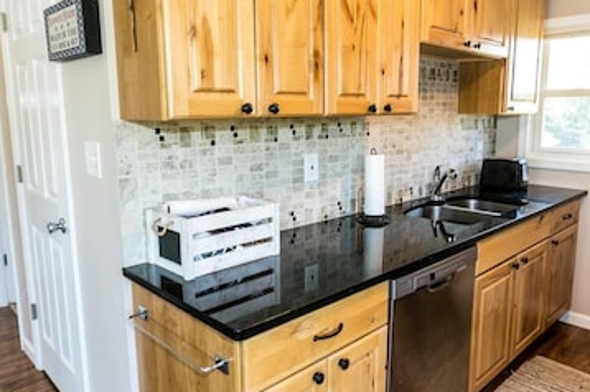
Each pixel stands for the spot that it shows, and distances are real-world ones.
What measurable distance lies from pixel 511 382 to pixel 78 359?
2.19 metres

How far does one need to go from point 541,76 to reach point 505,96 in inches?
22.4

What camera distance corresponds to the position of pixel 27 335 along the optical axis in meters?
2.93

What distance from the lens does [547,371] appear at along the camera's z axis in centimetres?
263

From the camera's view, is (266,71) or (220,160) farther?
(220,160)

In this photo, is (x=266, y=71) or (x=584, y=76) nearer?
(x=266, y=71)

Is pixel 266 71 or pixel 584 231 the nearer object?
pixel 266 71

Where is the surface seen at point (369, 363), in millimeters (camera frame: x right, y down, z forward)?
(260, 569, 1611)

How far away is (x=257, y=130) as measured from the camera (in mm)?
1978

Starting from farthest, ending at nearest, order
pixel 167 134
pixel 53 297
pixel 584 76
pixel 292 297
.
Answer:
pixel 584 76 > pixel 53 297 > pixel 167 134 > pixel 292 297

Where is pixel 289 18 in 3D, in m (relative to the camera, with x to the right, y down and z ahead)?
(-0.02, -0.61, 1.60)

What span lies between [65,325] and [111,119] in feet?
3.96

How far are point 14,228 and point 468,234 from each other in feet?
8.60

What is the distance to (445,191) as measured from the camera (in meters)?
3.02

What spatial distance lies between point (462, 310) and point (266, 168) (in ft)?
3.39

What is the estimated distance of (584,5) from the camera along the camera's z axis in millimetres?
2887

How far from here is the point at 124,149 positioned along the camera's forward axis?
160 centimetres

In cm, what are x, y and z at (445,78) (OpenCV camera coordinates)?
(96, -75, 291)

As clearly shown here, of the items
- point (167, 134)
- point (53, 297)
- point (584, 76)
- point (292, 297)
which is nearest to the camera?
point (292, 297)

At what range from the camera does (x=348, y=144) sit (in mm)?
2365

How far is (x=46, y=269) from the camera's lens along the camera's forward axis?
2373 millimetres

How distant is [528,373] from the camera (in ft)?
8.59

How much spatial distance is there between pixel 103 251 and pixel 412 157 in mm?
1779
